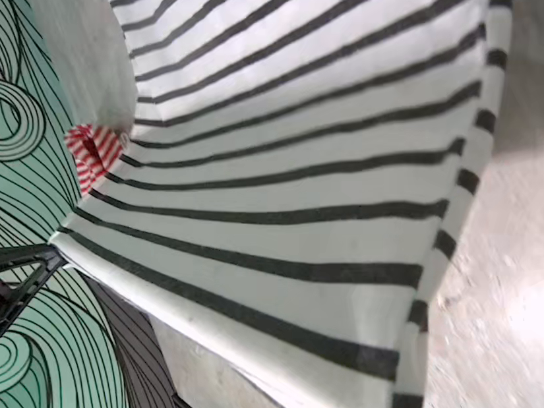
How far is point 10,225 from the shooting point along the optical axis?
0.778 metres

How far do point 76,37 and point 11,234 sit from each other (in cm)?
32.2

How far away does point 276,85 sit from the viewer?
21.9cm

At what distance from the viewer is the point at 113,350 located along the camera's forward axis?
82.3cm

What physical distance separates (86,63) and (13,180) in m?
0.272

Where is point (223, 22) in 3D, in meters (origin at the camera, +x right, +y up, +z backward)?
(-0.021, 0.087, -0.243)

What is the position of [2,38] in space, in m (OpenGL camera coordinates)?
(-0.367, 0.225, -0.781)

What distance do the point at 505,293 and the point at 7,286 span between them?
438 mm

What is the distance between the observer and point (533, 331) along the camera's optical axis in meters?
0.155

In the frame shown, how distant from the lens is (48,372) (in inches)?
31.05

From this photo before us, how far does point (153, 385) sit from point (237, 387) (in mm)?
376

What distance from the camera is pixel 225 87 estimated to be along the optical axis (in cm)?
25.8

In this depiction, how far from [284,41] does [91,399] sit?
2.465 ft

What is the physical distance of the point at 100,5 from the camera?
0.481 metres

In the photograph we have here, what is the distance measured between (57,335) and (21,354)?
45 mm

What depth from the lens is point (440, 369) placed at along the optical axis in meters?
0.212

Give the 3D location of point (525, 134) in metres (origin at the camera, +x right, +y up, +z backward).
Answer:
(0.086, 0.022, -0.134)

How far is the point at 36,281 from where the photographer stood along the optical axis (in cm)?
45.0
